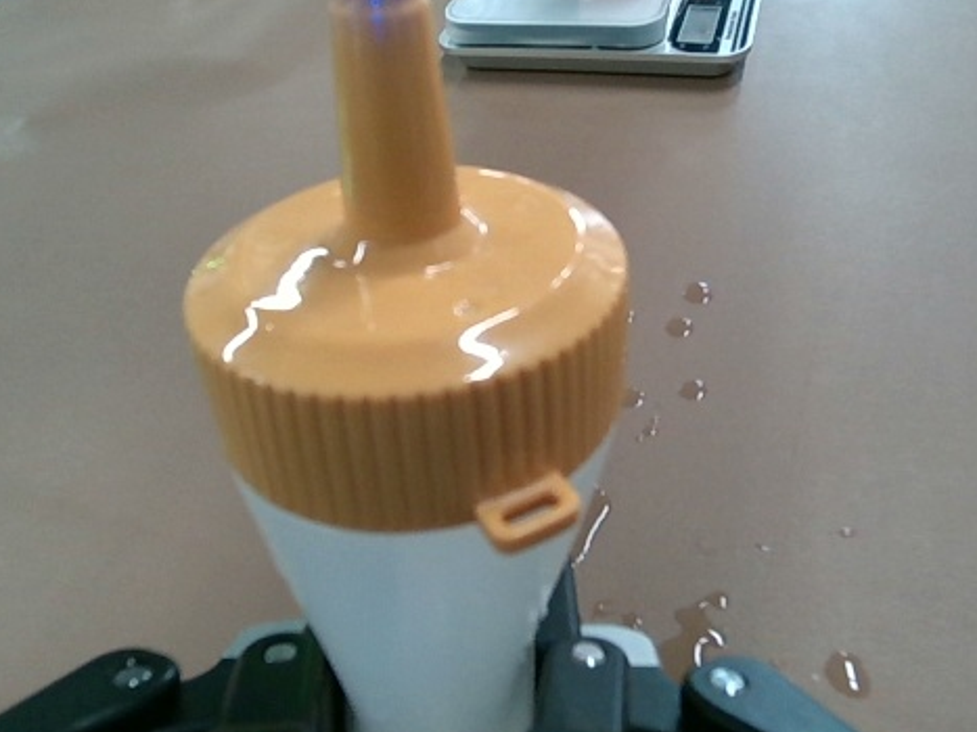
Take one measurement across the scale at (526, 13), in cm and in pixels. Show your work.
True span ~ 20.0 cm
Opposite edges: (450, 1), (755, 13)
Span in pixels = sqrt((755 - 450)**2 + (13 - 1)**2) = 305 px
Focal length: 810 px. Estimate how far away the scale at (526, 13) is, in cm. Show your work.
Depth = focal length * true span / span in pixels = 810 * 20.0 / 305 = 53.1 cm
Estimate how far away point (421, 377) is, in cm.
7.5
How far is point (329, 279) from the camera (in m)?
0.085
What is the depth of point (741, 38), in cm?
49.5
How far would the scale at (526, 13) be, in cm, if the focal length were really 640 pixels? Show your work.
Depth = focal length * true span / span in pixels = 640 * 20.0 / 305 = 42.0 cm
